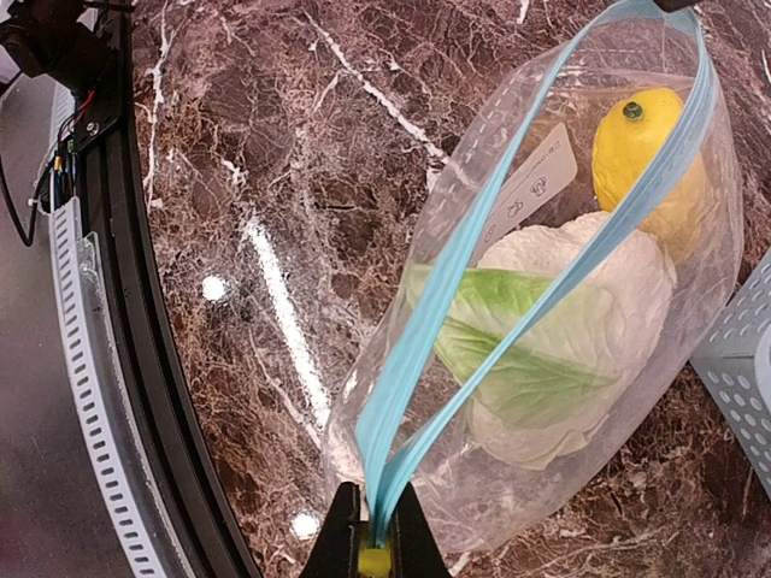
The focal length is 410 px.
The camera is 23.1 cm above the table.
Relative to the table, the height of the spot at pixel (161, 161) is 0.0 cm.
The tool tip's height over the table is 13.2 cm.
